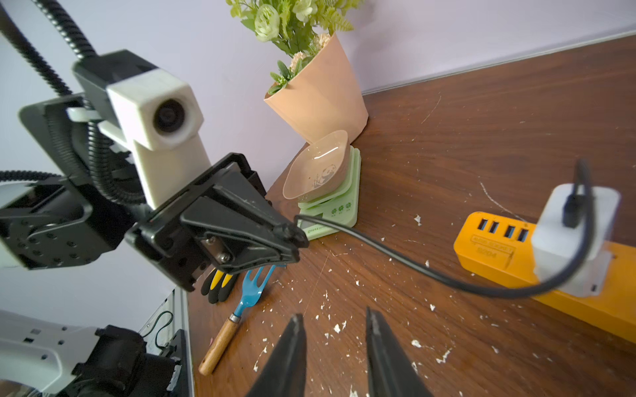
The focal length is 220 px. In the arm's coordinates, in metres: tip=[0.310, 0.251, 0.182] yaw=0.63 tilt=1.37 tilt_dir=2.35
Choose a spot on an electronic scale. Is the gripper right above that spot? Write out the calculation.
Electronic scale: at (339, 210)
Where the gripper would land: below the image
Offset right in the image ~ -0.084 m
Offset up in the image ~ 0.236 m
Image right, in the arm's axes = (cos(yaw), sin(yaw)) = (cos(0.63), sin(0.63)) = (0.808, 0.589)
Image up, in the arm's axes = (-sin(yaw), cos(yaw)) = (-0.589, 0.808)
Move = offset right * image right + offset up * image up = -0.084 * (0.808, 0.589) + 0.236 * (-0.589, 0.808) = (-0.207, 0.141) m
Goal = tip + move = (0.310, 0.251) + (-0.207, 0.141) = (0.103, 0.392) m
Length of the move = sqrt((-0.207)**2 + 0.141**2) = 0.250 m
Lined up (within 0.02 m)? 0.250 >= 0.02, so no
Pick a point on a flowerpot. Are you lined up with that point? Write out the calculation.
Flowerpot: at (321, 99)
Where the gripper would land: below the image
Offset right in the image ~ -0.048 m
Offset up in the image ~ 0.418 m
Image right, in the arm's axes = (cos(yaw), sin(yaw)) = (cos(0.63), sin(0.63)) = (0.808, 0.589)
Image up, in the arm's axes = (-sin(yaw), cos(yaw)) = (-0.589, 0.808)
Move = offset right * image right + offset up * image up = -0.048 * (0.808, 0.589) + 0.418 * (-0.589, 0.808) = (-0.285, 0.309) m
Goal = tip + move = (0.310, 0.251) + (-0.285, 0.309) = (0.025, 0.560) m
Length of the move = sqrt((-0.285)**2 + 0.309**2) = 0.420 m
Lined up (within 0.02 m)? 0.420 >= 0.02, so no
